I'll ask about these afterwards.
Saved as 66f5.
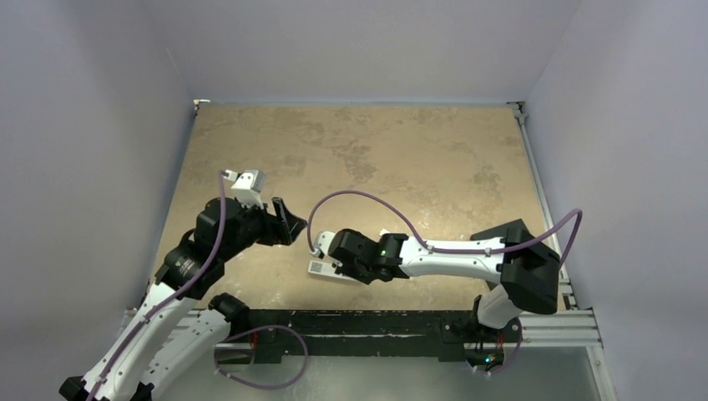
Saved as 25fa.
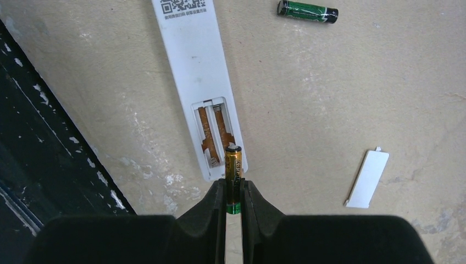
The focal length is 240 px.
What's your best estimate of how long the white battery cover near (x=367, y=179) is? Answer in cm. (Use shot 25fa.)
about 6.5 centimeters
